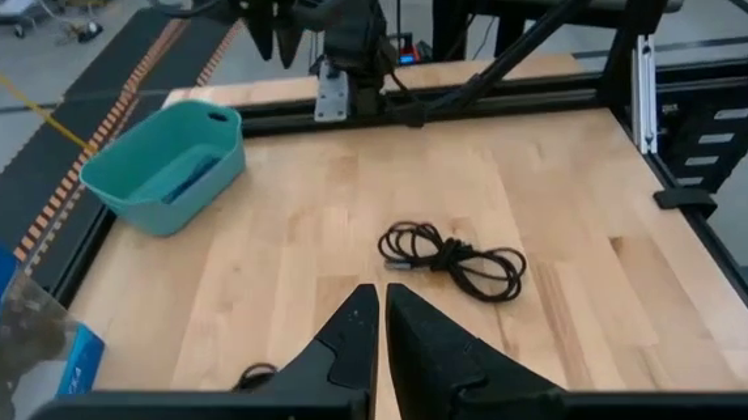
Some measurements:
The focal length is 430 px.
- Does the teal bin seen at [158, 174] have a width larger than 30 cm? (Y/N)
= N.
